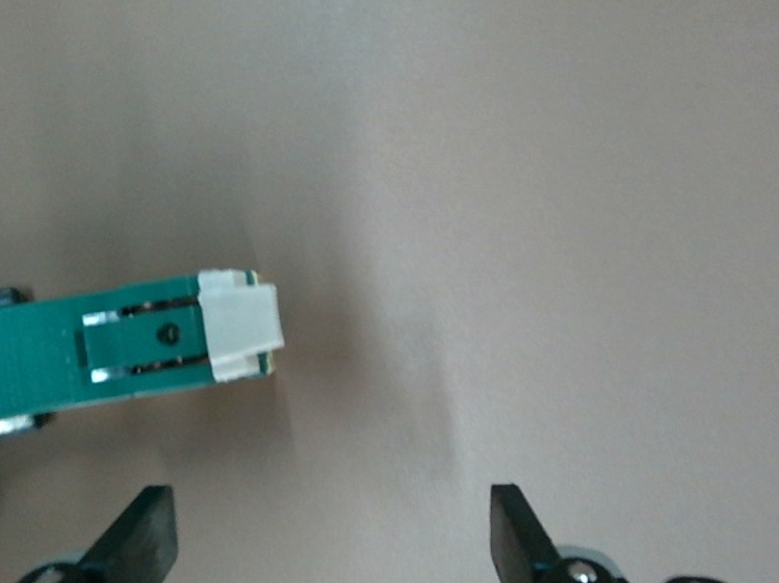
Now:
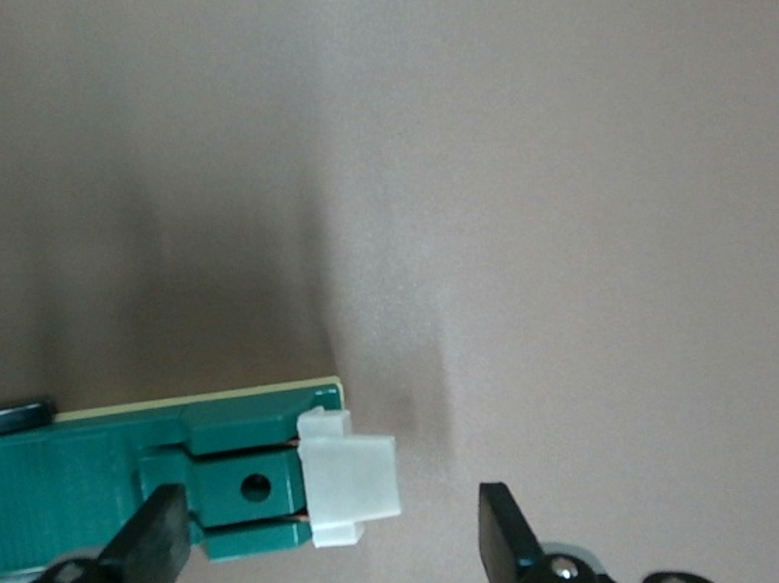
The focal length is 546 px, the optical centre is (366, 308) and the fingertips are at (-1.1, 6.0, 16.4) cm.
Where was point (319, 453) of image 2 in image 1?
[215, 300]
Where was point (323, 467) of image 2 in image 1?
[219, 311]
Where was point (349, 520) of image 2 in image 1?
[239, 353]
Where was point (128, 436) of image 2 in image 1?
[75, 306]
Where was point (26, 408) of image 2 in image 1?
[1, 291]
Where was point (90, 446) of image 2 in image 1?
[46, 315]
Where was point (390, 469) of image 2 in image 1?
[270, 309]
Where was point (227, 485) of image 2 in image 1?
[147, 334]
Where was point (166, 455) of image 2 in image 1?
[104, 321]
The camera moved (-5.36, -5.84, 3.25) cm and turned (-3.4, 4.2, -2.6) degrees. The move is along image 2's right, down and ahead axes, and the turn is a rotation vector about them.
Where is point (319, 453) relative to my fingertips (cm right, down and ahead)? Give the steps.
Same point in image 1: (215, 300)
Lens distortion: small
Without the rotation = (215, 300) rotated by (3.4, -4.2, 2.6) degrees = (172, 259)
Shift in y = 259 - 453 = -194 px
Pixels from centre = 259 - 308 = -49 px
Depth = (focal length * move down - pixels from centre * move ahead) / shift = (546 * (-5.84) - (-49) * 3.25) / (-194) = (-3188.64 - (-159.25)) / (-194) = -3029.39 / (-194) = 15.6 cm
Right of the camera = (x - centre x) * depth / focal length = (319 - 366) * 15.6 / 546 = -1.3 cm
Down from the camera = (y - centre y) * depth / focal length = (453 - 308) * 15.6 / 546 = 4.1 cm
Offset = (right, down, depth) - fingertips = (-1.3, 4.1, 15.6) - (-1.1, 6.0, 16.4) = (-0.2, -1.9, -0.8) cm
If I closed now, would that point be between the fingertips? no
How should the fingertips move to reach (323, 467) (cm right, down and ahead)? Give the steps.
Same point in image 1: (219, 311)
Lens distortion: small
Without the rotation = (219, 311) rotated by (3.4, -4.2, 2.6) degrees = (176, 270)
Shift in y = 270 - 467 = -197 px
Pixels from centre = 270 - 308 = -38 px
Depth = (focal length * move down - pixels from centre * move ahead) / shift = (546 * (-5.84) - (-38) * 3.25) / (-197) = (-3188.64 - (-123.5)) / (-197) = -3065.14 / (-197) = 15.6 cm
Right of the camera = (x - centre x) * depth / focal length = (323 - 366) * 15.6 / 546 = -1.2 cm
Down from the camera = (y - centre y) * depth / focal length = (467 - 308) * 15.6 / 546 = 4.5 cm
Offset = (right, down, depth) - fingertips = (-1.2, 4.5, 15.6) - (-1.1, 6.0, 16.4) = (-0.1, -1.5, -0.8) cm
If I closed now, would that point be between the fingertips? maybe
